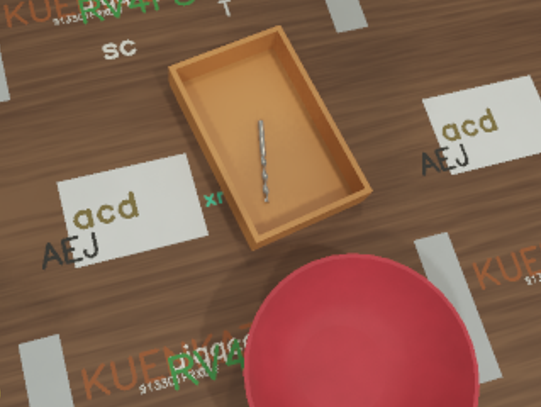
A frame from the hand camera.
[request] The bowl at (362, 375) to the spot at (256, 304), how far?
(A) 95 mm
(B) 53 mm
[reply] A
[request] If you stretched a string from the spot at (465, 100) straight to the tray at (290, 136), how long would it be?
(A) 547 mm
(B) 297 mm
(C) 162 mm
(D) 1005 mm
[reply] C
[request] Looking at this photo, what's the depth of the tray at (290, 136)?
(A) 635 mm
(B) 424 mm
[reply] B
